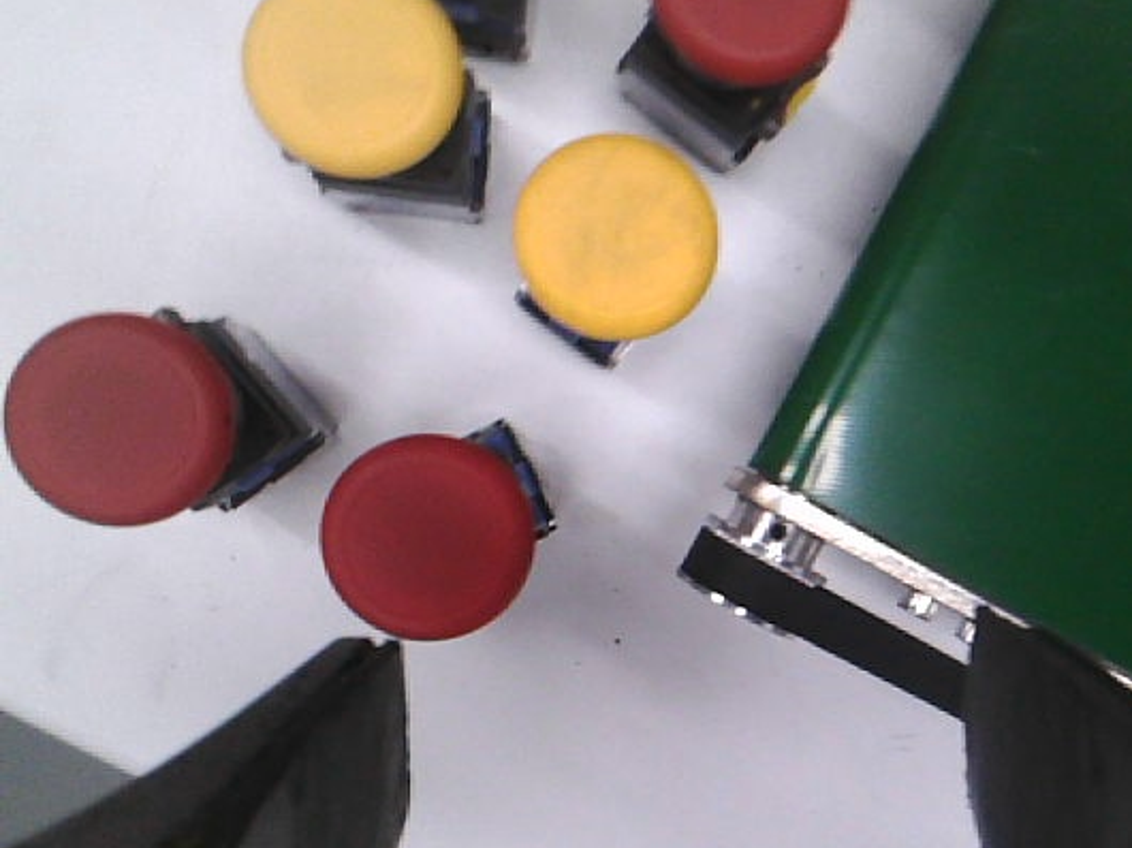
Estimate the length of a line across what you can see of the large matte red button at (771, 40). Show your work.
Real size ≈ 3.1 cm
Endpoints: (669, 40), (834, 40)
Size in the image = 834 - 669 = 165 px
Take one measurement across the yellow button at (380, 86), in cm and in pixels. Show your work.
Real size ≈ 3.7 cm
Endpoints: (246, 86), (462, 86)
Size in the image = 462 - 246 = 216 px
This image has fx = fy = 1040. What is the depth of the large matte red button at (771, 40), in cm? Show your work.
Distance = focal length × real size / size in the image = 1040 × 3.1 / 165 = 19.5 cm
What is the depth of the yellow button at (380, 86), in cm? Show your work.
Distance = focal length × real size / size in the image = 1040 × 3.7 / 216 = 17.8 cm
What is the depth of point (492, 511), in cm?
19.1
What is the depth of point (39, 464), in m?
0.183
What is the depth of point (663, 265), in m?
0.195
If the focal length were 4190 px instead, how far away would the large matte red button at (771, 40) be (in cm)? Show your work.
Distance = focal length × real size / size in the image = 4190 × 3.1 / 165 = 78.7 cm
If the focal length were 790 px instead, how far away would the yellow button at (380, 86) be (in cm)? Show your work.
Distance = focal length × real size / size in the image = 790 × 3.7 / 216 = 13.5 cm
